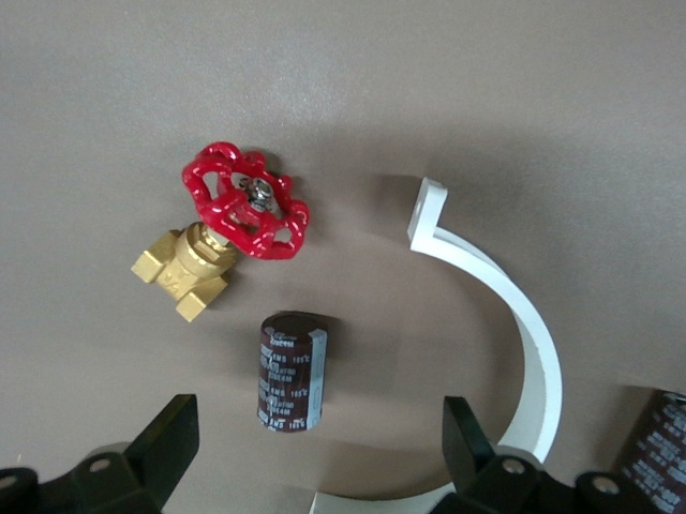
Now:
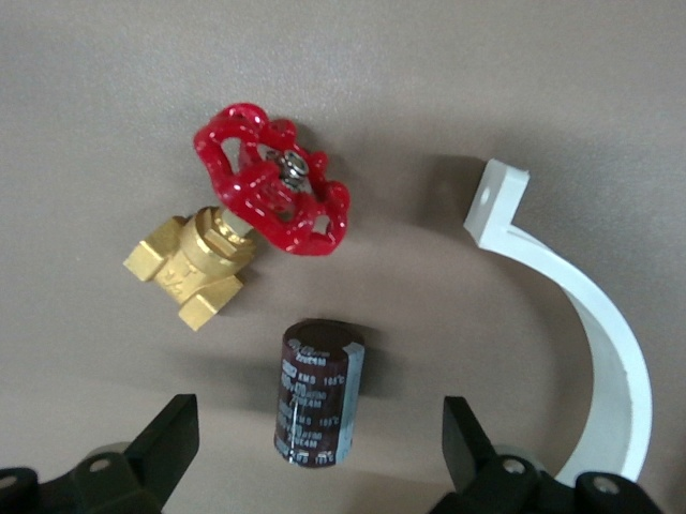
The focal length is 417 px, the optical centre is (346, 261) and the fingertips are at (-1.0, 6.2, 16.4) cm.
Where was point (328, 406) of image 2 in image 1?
[297, 380]
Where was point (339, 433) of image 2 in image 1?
[308, 403]
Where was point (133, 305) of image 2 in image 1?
[139, 303]
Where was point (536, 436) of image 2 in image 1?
[479, 407]
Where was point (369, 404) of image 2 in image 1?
[334, 378]
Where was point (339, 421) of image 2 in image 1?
[307, 393]
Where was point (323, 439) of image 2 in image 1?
[294, 408]
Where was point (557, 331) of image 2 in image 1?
[491, 317]
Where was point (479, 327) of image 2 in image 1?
[425, 314]
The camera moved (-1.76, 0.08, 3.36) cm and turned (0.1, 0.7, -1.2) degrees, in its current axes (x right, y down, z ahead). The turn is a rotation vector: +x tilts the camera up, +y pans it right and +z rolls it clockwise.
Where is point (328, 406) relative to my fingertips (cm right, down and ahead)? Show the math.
Same point in image 1: (297, 380)
Lens distortion: small
With the camera's turn undone = (297, 380) rotated by (-0.1, -0.7, 1.2) degrees = (289, 380)
Disparity in x = 289 - 328 = -39 px
Pixels from centre = 289 - 346 = -57 px
Depth = (focal length × move right - pixels from centre × move ahead) / disparity = (417 × (-1.76) - (-57) × 3.36) / (-39) = (-733.92 - (-191.52)) / (-39) = -542.4 / (-39) = 13.9 cm
Right of the camera = (x - centre x) × depth / focal length = (328 - 346) × 13.9 / 417 = -0.6 cm
Down from the camera = (y - centre y) × depth / focal length = (406 - 261) × 13.9 / 417 = 4.8 cm
Offset = (right, down, depth) - fingertips = (-0.6, 4.8, 13.9) - (-1.0, 6.2, 16.4) = (0.4, -1.4, -2.5) cm
If I closed now, would that point be between the fingertips? maybe
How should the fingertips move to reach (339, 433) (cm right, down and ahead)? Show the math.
Same point in image 1: (308, 403)
Lens distortion: small
With the camera's turn undone = (308, 403) rotated by (-0.1, -0.7, 1.2) degrees = (300, 403)
Disparity in x = 300 - 339 = -39 px
Pixels from centre = 300 - 346 = -46 px
Depth = (focal length × move right - pixels from centre × move ahead) / disparity = (417 × (-1.76) - (-46) × 3.36) / (-39) = (-733.92 - (-154.56)) / (-39) = -579.36 / (-39) = 14.9 cm
Right of the camera = (x - centre x) × depth / focal length = (339 - 346) × 14.9 / 417 = -0.3 cm
Down from the camera = (y - centre y) × depth / focal length = (433 - 261) × 14.9 / 417 = 6.1 cm
Offset = (right, down, depth) - fingertips = (-0.3, 6.1, 14.9) - (-1.0, 6.2, 16.4) = (0.7, -0.1, -1.5) cm
If I closed now, would that point be between the fingertips? yes
